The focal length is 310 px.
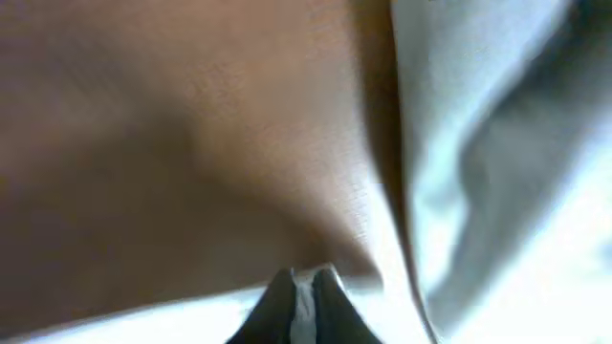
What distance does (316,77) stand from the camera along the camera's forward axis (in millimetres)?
129

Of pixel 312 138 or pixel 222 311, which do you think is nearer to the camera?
pixel 312 138

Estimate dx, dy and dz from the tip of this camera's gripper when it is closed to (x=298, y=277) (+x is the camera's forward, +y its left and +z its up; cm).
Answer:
(7.3, 0.2, -2.3)

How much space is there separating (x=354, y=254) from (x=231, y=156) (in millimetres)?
84

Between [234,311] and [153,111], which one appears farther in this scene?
[234,311]

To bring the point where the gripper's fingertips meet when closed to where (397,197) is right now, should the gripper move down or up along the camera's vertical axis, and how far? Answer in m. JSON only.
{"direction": "up", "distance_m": 0.022}

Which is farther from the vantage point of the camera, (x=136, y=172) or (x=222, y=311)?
(x=222, y=311)

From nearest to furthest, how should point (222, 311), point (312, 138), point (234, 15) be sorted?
point (234, 15), point (312, 138), point (222, 311)

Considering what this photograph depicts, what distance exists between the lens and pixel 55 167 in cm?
13.1

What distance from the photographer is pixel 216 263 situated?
15.9 cm

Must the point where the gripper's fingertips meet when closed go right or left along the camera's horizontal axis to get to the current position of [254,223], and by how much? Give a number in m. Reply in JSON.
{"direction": "left", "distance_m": 0.024}

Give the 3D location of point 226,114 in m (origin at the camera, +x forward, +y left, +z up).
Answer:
(0.131, 0.033, 0.024)

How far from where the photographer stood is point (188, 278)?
0.527ft

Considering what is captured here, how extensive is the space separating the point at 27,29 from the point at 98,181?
0.202 feet

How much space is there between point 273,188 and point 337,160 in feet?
0.108

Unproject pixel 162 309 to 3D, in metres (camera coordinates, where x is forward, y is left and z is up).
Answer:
(0.166, 0.076, -0.075)

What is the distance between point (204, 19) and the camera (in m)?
0.117

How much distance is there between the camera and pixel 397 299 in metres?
0.183

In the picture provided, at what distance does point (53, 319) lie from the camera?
0.161 metres

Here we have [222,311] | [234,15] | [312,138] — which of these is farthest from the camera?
[222,311]

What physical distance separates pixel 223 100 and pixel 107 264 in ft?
0.332

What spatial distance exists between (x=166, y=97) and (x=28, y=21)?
0.170 feet

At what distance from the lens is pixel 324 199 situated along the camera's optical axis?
15.2 centimetres

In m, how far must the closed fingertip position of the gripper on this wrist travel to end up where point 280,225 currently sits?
0.061

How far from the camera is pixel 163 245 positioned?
0.498ft

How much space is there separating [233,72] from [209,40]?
0.047 feet

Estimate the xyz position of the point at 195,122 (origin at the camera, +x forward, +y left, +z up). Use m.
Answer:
(0.131, 0.045, 0.020)
